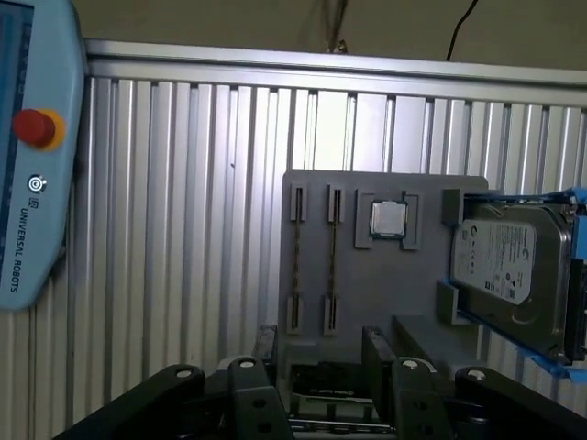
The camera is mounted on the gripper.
If a printed copy of the photo were rotated by 180 degrees once, where would the CPU be, left or right? Answer: left
Measuring x from the photo's centre, increasing to the left, is the CPU's horizontal error positive or negative? Answer: negative
